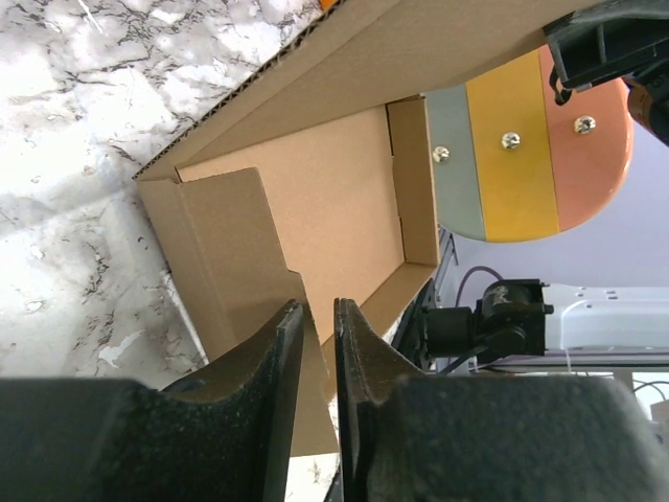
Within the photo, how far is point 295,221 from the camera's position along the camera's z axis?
208 millimetres

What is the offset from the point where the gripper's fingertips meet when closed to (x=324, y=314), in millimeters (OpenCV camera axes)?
(-1, 14, 85)

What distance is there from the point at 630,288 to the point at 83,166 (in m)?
0.51

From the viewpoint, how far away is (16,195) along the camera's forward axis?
12.7cm

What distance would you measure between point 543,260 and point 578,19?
2.037 feet

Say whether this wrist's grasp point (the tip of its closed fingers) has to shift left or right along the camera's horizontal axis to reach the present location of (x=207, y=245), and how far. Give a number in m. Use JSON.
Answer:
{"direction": "left", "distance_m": 0.039}

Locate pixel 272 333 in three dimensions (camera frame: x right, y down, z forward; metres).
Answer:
(-0.017, 0.020, 0.107)

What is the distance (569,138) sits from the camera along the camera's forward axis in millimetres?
440

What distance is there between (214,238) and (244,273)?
1.6 cm

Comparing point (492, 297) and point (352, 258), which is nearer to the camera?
point (352, 258)

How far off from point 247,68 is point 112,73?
10.1cm

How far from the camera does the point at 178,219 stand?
14.5cm

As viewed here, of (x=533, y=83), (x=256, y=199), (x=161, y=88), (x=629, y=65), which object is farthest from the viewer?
(x=533, y=83)

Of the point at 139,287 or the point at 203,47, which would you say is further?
the point at 203,47

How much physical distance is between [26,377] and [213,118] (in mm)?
97

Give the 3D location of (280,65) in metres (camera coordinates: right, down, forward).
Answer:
(-0.012, -0.041, 0.088)

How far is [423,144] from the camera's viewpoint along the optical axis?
287 mm

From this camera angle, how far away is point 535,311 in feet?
1.42

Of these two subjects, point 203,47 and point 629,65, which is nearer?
point 203,47

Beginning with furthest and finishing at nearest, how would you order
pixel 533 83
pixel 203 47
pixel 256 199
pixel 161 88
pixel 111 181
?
pixel 533 83, pixel 203 47, pixel 161 88, pixel 111 181, pixel 256 199

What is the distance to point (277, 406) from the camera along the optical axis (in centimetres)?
9.3

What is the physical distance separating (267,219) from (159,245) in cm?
6.5

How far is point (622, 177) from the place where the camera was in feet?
1.41

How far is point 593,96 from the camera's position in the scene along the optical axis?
0.42 meters

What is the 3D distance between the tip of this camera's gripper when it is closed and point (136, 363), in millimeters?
75

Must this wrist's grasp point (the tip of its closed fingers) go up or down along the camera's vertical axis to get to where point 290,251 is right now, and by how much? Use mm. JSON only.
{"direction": "up", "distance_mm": 21}

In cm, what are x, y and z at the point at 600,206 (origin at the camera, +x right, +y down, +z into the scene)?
(28.5, -5.4, 44.2)
